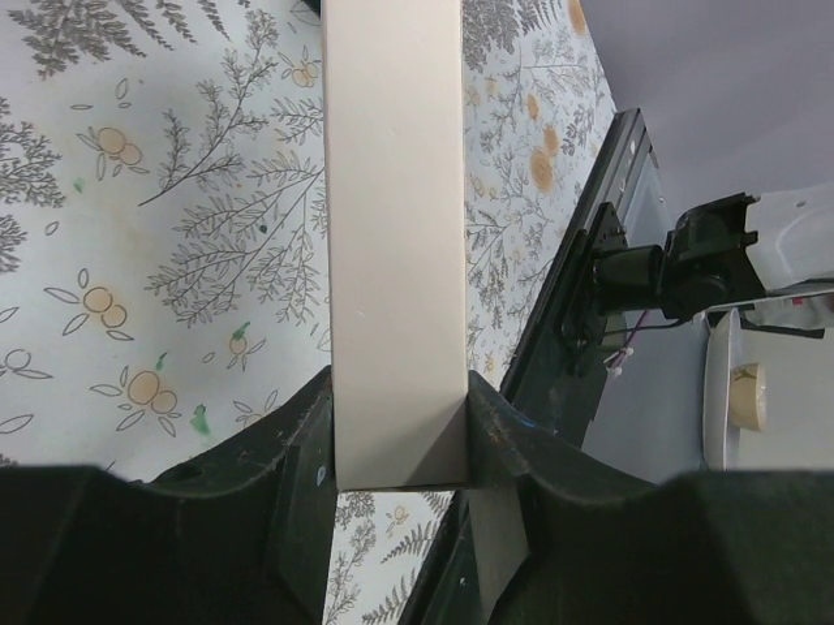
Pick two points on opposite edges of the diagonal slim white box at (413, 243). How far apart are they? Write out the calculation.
Real size ~ 3.1 cm
Endpoints: (330, 245), (464, 242)
Apparent size = sqrt((464 - 330)**2 + (245 - 242)**2) = 134 px
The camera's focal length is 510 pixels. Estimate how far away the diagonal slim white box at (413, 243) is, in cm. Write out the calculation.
Distance from the camera = focal length * real size / apparent size = 510 * 3.1 / 134 = 11.8 cm
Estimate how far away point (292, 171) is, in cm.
25.3
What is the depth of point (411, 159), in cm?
11.8
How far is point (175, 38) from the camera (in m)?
0.21
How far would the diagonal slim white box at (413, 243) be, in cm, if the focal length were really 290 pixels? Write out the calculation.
Distance from the camera = focal length * real size / apparent size = 290 * 3.1 / 134 = 6.7 cm
